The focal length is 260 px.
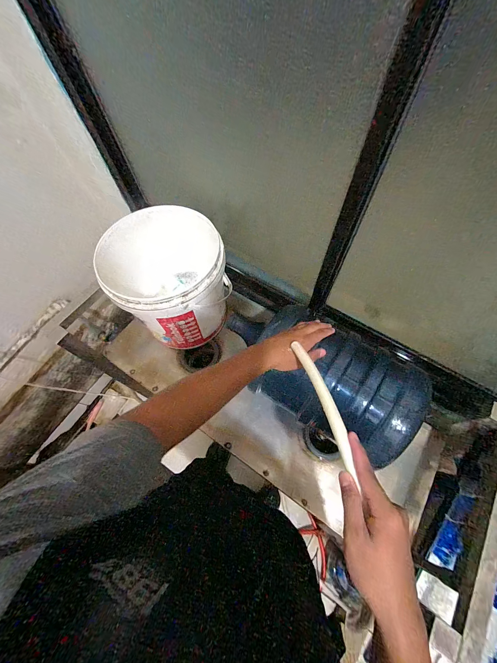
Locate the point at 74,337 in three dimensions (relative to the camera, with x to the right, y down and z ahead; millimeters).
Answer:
(-759, 27, 1136)

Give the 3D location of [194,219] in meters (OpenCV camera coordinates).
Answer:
(-0.166, -0.348, 0.808)

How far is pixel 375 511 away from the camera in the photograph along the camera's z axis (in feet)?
0.92

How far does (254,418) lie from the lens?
2.461ft

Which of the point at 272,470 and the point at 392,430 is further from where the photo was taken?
the point at 272,470

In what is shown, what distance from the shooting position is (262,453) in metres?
0.72

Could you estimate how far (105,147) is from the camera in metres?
0.74

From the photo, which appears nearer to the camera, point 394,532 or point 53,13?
point 394,532

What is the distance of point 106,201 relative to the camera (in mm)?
1091

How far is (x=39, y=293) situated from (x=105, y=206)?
454 mm

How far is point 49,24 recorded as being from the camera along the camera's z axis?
522mm

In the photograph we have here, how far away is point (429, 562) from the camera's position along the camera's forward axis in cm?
58.8

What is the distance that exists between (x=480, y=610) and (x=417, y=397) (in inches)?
13.01

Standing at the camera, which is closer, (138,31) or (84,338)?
(138,31)

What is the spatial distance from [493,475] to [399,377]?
0.27 meters

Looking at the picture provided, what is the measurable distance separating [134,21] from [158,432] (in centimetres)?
85.4

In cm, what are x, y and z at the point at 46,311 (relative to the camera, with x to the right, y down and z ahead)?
(-79.3, -7.7, 102.1)

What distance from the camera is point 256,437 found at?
0.73 metres

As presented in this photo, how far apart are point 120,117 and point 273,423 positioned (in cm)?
91.9

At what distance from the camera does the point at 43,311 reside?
39.97 inches

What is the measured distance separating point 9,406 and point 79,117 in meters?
1.08

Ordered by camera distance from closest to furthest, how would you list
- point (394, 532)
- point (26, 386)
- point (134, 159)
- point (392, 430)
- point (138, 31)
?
1. point (394, 532)
2. point (392, 430)
3. point (138, 31)
4. point (134, 159)
5. point (26, 386)

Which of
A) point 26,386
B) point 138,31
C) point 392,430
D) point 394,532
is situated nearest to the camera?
point 394,532
